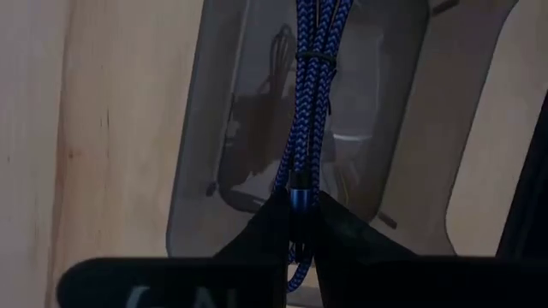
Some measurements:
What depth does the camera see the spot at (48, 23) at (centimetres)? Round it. Maybe 17 centimetres.
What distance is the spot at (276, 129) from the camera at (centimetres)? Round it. Roughly 19 centimetres.
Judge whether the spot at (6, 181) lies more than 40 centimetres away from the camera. no
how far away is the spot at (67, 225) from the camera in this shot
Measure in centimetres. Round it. Approximately 19 centimetres.
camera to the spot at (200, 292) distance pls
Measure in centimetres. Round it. The spot at (200, 292) sits about 3 centimetres away.
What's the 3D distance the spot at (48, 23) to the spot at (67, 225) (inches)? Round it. ~5 inches
